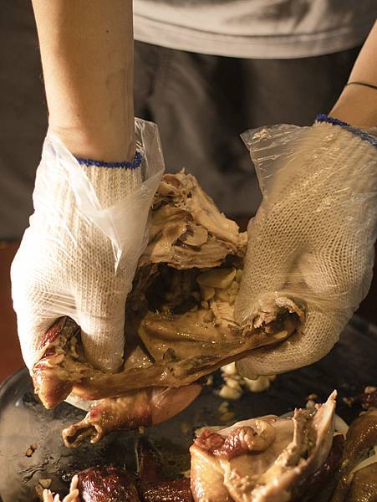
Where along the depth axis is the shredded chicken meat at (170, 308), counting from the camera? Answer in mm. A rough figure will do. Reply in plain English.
Around 947 millimetres.
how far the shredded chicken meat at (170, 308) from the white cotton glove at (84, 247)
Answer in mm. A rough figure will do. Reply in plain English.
Estimated: 145 millimetres.
